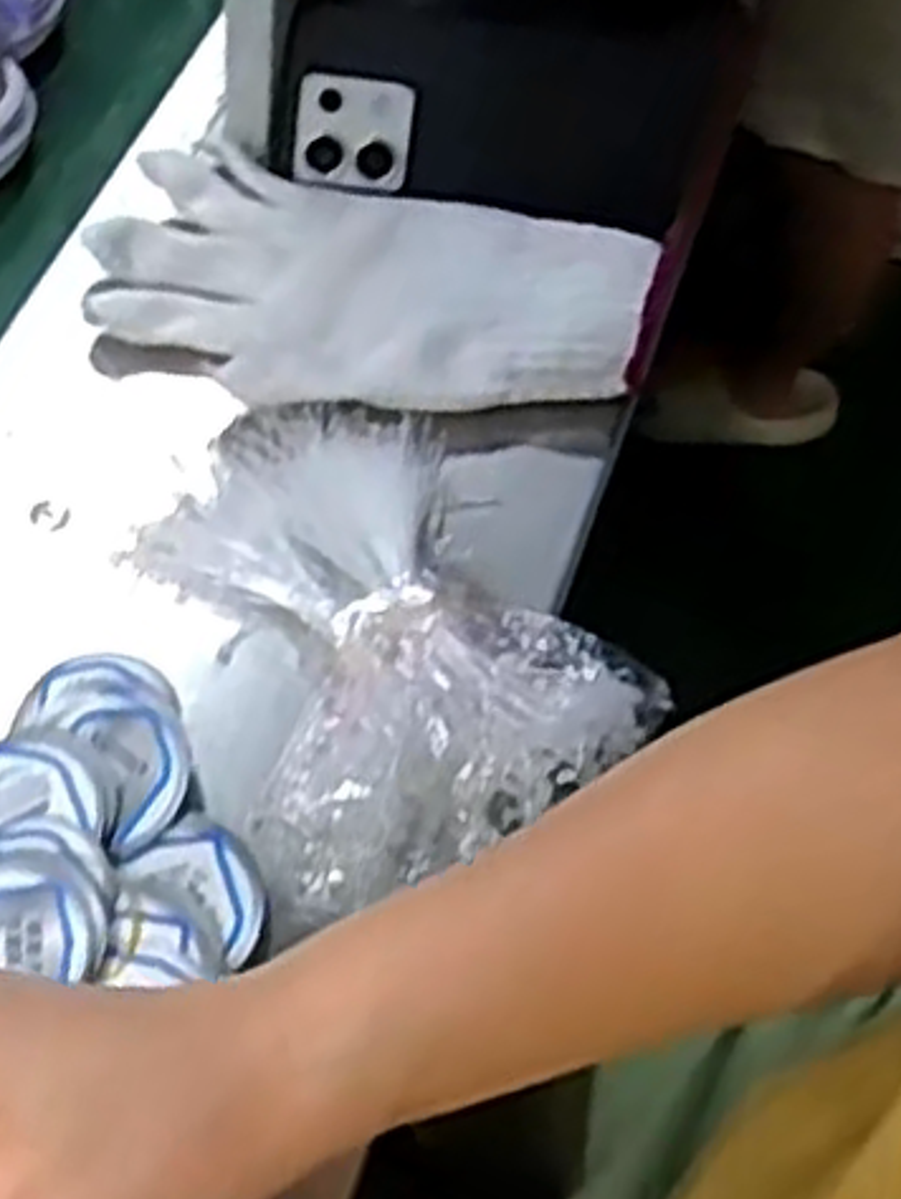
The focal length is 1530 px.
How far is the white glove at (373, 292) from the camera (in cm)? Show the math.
Endpoints: (83, 240), (632, 362)
Physical span ~ 21.8 cm
Span in pixels = sqrt((632 - 83)**2 + (362 - 240)**2) = 562 px
Distance from the camera = focal length * physical span / span in pixels = 1530 * 21.8 / 562 = 59.3 cm
